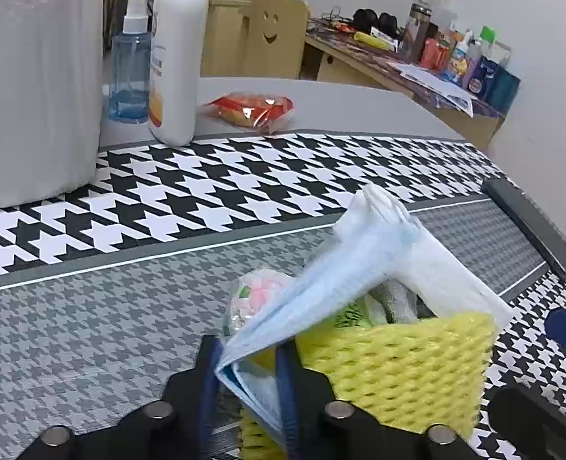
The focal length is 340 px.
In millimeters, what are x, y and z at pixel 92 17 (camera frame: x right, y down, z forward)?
(-122, -148, 170)

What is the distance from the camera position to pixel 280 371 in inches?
3.84

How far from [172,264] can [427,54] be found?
117.7 centimetres

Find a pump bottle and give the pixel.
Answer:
(177,31)

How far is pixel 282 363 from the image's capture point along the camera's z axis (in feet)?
0.324

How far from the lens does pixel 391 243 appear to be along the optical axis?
13.5cm

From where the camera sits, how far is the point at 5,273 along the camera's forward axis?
0.148 metres

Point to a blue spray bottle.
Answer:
(131, 58)

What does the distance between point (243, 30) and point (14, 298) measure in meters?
1.388

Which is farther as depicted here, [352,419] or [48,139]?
[48,139]

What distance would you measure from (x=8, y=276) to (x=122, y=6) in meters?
3.240

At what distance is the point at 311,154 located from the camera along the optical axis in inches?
12.32

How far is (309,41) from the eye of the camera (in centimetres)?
90.8

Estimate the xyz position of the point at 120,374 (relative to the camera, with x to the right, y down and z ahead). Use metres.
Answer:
(-0.072, 0.065, 0.131)

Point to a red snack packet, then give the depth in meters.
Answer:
(252, 108), 0.314 meters

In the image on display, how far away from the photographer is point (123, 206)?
0.688ft

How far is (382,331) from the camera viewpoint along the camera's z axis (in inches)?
4.88

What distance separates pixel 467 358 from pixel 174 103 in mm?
256

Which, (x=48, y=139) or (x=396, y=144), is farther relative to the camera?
(x=396, y=144)

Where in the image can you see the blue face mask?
[299, 296]

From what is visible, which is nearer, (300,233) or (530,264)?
(300,233)
